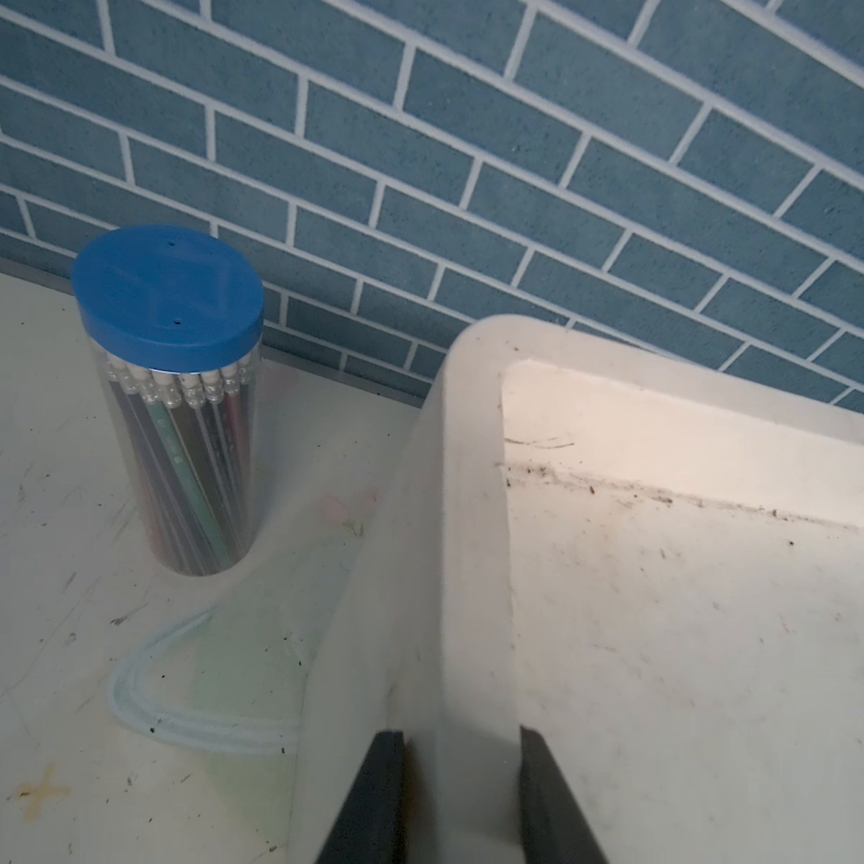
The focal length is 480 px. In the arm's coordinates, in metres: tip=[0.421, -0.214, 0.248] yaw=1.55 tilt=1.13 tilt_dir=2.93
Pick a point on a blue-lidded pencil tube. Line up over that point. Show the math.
Blue-lidded pencil tube: pixel (171, 295)
Where the gripper would land: (456, 737)
Gap right in the picture ≈ -0.099 m
Gap up in the picture ≈ 0.146 m
Picture right, in the arm's axes = (cos(yaw), sin(yaw)) = (cos(1.55), sin(1.55)) = (0.021, 1.000)
Picture up, in the arm's axes = (-sin(yaw), cos(yaw)) = (-1.000, 0.021)
Move = gap right × picture right + gap up × picture up = -0.099 × (0.021, 1.000) + 0.146 × (-1.000, 0.021) = (-0.148, -0.096) m
New position = tip + move = (0.421, -0.214) + (-0.148, -0.096) = (0.273, -0.310) m
Distance to move = √((-0.148)² + (-0.096)²) = 0.176 m
Lined up already (within 0.02 m)? 0.176 ≥ 0.02, so no
